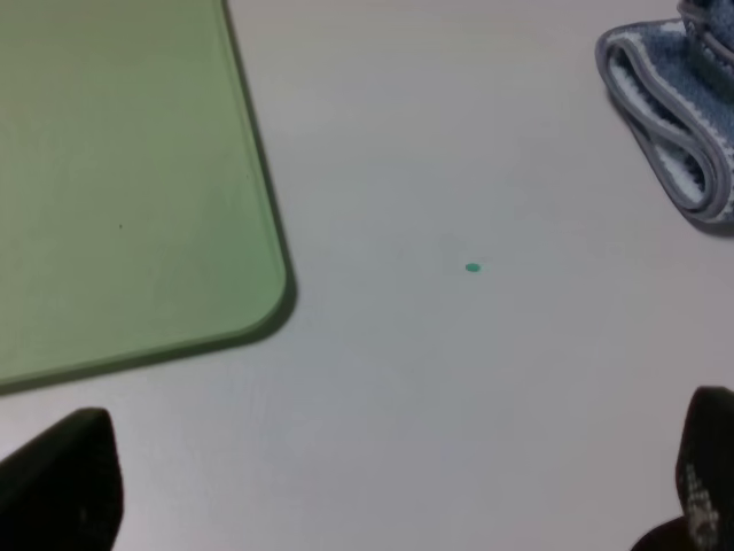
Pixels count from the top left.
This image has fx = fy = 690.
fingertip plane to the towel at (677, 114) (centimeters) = 32.4
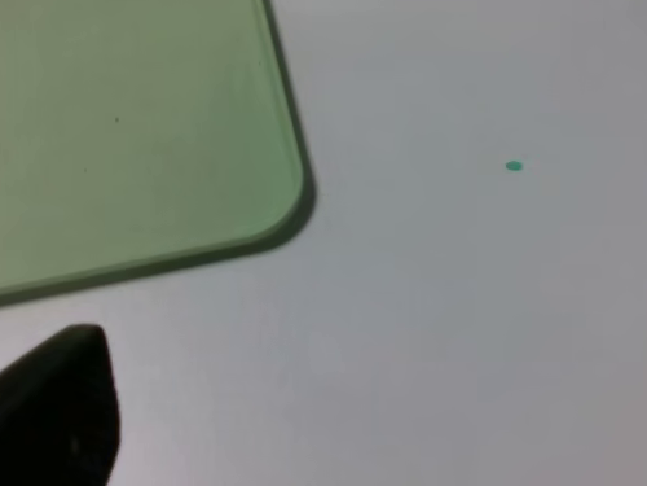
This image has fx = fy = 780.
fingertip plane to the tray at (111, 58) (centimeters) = 30.7
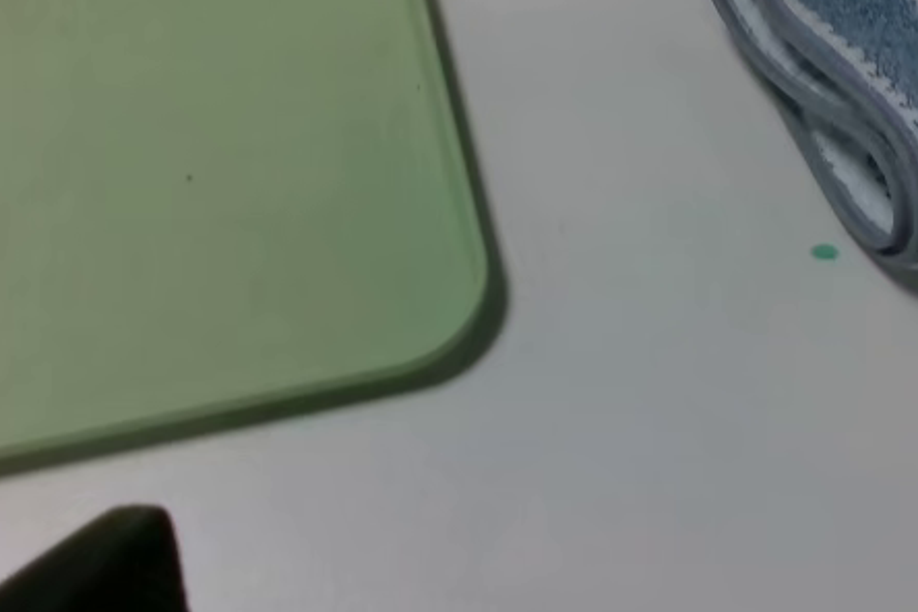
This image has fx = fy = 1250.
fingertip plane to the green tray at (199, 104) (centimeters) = 30.0
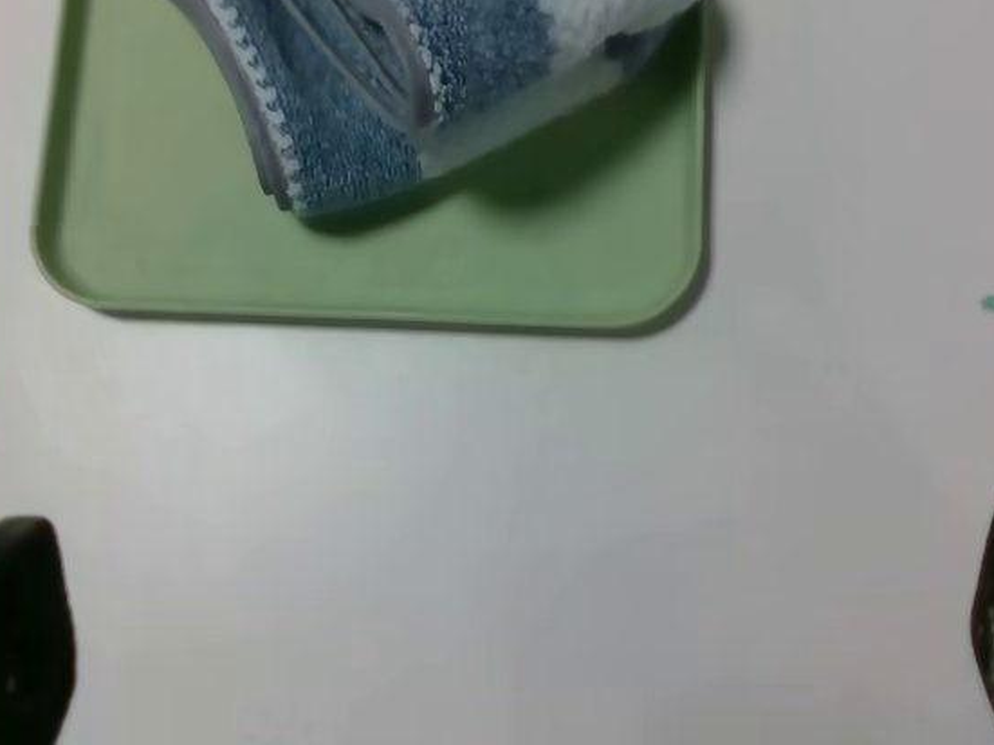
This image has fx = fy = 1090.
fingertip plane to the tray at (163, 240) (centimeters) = 30.9
